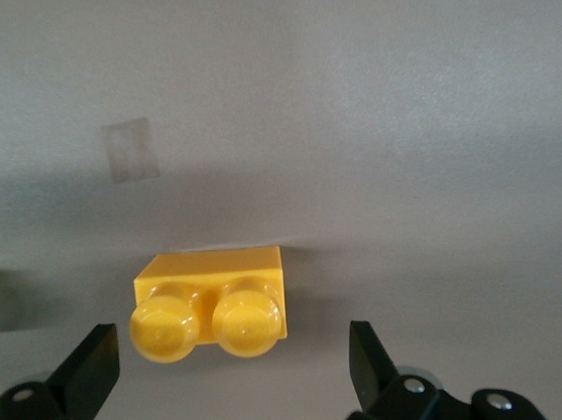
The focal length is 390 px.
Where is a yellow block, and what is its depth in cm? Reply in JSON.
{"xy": [212, 302], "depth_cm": 16.0}
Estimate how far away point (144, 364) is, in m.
0.200
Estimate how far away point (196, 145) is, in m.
0.191
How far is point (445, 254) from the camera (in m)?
0.197
